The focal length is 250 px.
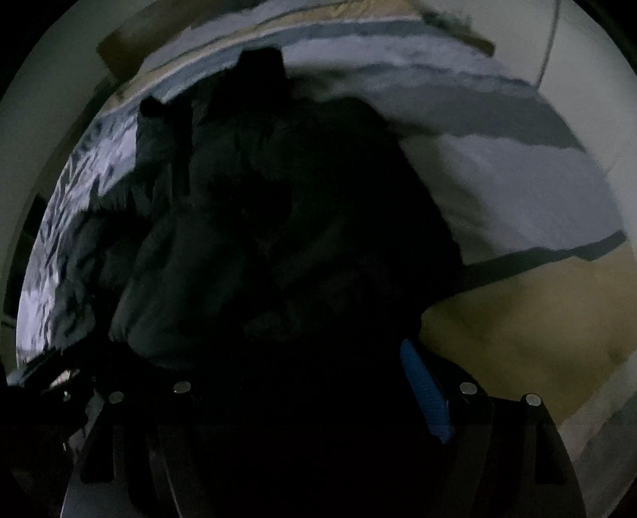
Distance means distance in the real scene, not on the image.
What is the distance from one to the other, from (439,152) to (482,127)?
4.48 inches

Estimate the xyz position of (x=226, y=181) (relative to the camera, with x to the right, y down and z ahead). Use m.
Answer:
(-0.101, -0.086, 0.248)

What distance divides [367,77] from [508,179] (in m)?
0.301

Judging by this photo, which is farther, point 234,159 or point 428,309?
point 234,159

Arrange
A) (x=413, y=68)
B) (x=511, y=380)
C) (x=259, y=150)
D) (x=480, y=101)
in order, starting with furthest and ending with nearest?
1. (x=413, y=68)
2. (x=480, y=101)
3. (x=259, y=150)
4. (x=511, y=380)

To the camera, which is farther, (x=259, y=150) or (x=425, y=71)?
(x=425, y=71)

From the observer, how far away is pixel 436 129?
273 mm

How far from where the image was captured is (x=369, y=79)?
0.349 m

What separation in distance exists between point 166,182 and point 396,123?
31.4 centimetres

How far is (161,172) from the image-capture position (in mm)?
273

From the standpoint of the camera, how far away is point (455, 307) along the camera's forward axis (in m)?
0.186

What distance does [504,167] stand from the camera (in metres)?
0.234

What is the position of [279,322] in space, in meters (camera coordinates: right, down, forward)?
(-0.026, 0.041, 0.156)

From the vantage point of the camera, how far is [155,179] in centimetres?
27.4

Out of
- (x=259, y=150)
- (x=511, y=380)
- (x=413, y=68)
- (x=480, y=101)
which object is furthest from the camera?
(x=413, y=68)

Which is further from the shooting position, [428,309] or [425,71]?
[425,71]

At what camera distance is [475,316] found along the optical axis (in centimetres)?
17.9

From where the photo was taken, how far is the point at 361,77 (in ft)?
1.165

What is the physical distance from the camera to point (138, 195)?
0.271 metres

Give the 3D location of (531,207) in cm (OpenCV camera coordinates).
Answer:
(25.3, -6.6, 20.7)

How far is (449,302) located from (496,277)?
0.193ft

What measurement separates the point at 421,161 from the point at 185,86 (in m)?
0.730

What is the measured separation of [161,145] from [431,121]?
40.6cm
